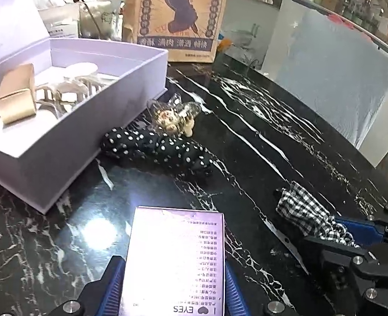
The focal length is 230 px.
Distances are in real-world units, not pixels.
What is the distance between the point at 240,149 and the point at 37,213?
0.201 metres

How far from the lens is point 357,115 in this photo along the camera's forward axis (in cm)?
69.5

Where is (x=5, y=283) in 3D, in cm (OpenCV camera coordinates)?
(-12.9, 8.0, 10.3)

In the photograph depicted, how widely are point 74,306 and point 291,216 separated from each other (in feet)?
0.482

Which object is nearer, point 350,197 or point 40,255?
point 40,255

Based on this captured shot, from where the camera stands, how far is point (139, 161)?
0.205 meters

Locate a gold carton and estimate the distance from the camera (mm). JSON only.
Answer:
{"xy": [16, 94], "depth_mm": 196}

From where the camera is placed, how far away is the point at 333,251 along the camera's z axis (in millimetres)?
124

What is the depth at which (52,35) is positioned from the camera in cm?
32.9

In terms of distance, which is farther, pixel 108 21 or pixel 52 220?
pixel 108 21

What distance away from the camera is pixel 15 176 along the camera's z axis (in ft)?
0.416

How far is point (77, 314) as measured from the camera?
0.197 ft

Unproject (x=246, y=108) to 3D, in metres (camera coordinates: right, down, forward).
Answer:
(0.072, -0.070, 0.313)

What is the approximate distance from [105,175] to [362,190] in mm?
304

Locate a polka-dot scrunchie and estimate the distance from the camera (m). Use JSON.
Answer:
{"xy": [160, 149], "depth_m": 0.190}

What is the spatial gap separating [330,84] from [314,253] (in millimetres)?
822

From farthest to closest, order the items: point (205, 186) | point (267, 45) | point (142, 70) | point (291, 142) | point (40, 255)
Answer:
point (267, 45) > point (291, 142) > point (142, 70) > point (205, 186) > point (40, 255)

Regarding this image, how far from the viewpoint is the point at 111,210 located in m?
0.164

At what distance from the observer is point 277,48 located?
158.3 centimetres

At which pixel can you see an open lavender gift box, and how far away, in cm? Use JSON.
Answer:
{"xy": [81, 126], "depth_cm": 16.6}
